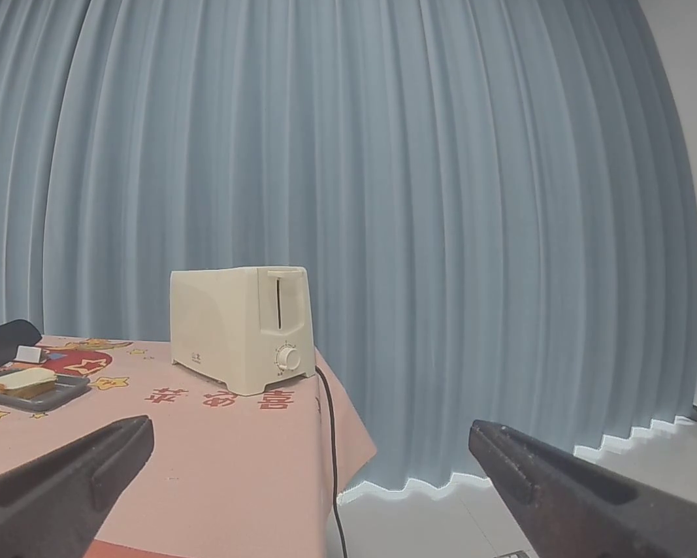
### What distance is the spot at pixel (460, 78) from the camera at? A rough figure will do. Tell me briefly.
Close to 1.3m.

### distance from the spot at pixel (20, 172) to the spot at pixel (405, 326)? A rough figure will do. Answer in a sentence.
It comes to 1.8m.

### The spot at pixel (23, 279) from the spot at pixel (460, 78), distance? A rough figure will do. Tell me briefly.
Around 2.0m.

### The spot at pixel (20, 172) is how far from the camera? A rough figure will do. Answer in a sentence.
The camera is 1.1m from the spot at pixel (20, 172).

